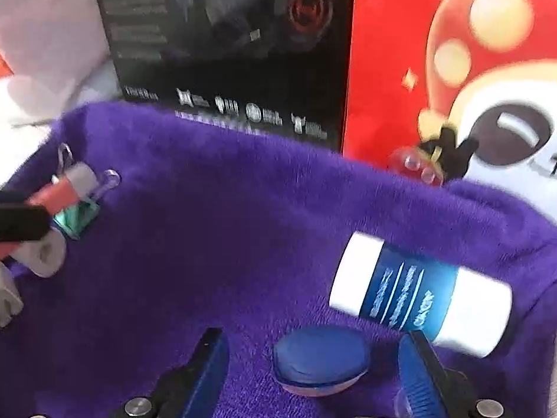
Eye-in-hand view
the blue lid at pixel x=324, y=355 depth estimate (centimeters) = 12.4
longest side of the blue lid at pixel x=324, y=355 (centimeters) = 3.5
